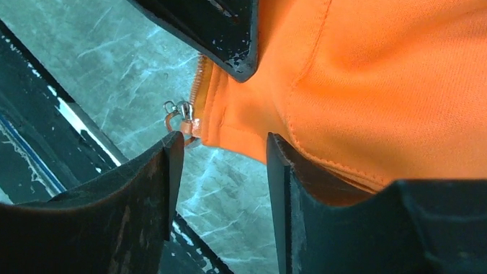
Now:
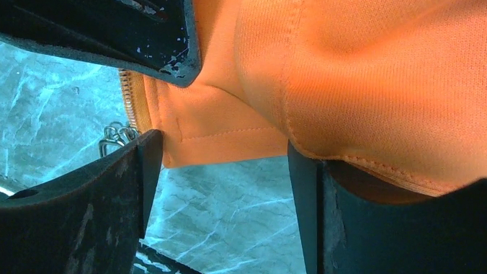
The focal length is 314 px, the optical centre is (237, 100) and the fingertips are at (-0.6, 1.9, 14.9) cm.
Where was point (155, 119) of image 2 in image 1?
[209, 102]
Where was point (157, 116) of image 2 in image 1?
[211, 100]
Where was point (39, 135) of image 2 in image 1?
[131, 103]
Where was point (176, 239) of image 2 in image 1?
[205, 217]
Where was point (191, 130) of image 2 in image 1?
[231, 120]
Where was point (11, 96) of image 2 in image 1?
[123, 71]
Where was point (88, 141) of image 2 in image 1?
[162, 116]
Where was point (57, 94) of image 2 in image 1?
[153, 76]
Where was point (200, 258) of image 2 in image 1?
[220, 241]
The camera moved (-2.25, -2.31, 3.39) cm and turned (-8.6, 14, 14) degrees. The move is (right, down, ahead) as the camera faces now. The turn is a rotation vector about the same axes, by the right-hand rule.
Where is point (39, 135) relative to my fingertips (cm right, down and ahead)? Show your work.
Same point in image 1: (131, 103)
Lens distortion: small
Without the rotation = (131, 103) rotated by (8.6, -14, -14) degrees = (34, 92)
Disparity in y = 92 - 135 = -43 px
Pixels from centre = 92 - 100 = -8 px
Depth = (focal length · move down - pixels from centre · move ahead) / disparity = (314 · (-2.31) - (-8) · 3.39) / (-43) = (-725.34 - (-27.12)) / (-43) = -698.22 / (-43) = 16.2 cm
Right of the camera = (x - centre x) · depth / focal length = (39 - 237) · 16.2 / 314 = -10.2 cm
Down from the camera = (y - centre y) · depth / focal length = (135 - 100) · 16.2 / 314 = 1.8 cm
From the fingertips = (right, down, depth) - fingertips = (-10.2, 1.8, 16.2) - (-0.6, 1.9, 14.9) = (-9.6, -0.1, 1.3) cm
Between the fingers? no
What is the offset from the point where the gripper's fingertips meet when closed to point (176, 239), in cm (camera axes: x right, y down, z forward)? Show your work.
Same point in image 1: (205, 217)
Lens distortion: small
Without the rotation = (205, 217) rotated by (8.6, -14, -14) degrees = (152, 183)
Disparity in y = 183 - 239 = -56 px
Pixels from centre = 183 - 100 = 83 px
Depth = (focal length · move down - pixels from centre · move ahead) / disparity = (314 · (-2.31) - 83 · 3.39) / (-56) = (-725.34 - 281.37) / (-56) = -1006.71 / (-56) = 18.0 cm
Right of the camera = (x - centre x) · depth / focal length = (176 - 237) · 18.0 / 314 = -3.5 cm
Down from the camera = (y - centre y) · depth / focal length = (239 - 100) · 18.0 / 314 = 8.0 cm
From the fingertips = (right, down, depth) - fingertips = (-3.5, 8.0, 18.0) - (-0.6, 1.9, 14.9) = (-2.9, 6.1, 3.1) cm
Between the fingers? no
